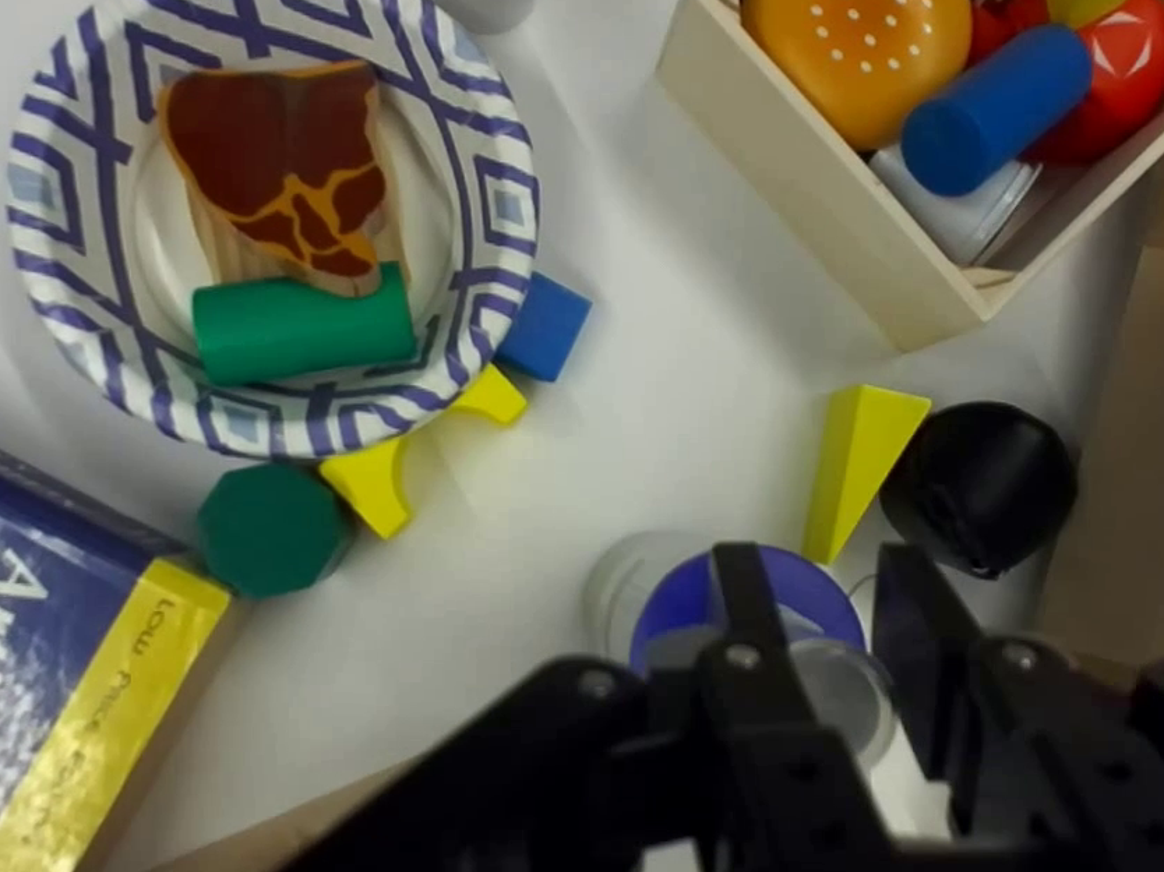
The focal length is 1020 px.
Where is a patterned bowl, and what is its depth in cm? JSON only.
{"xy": [110, 260], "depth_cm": 31.0}
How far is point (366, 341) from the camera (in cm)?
30.4
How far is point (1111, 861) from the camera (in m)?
0.09
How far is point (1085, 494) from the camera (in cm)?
35.4
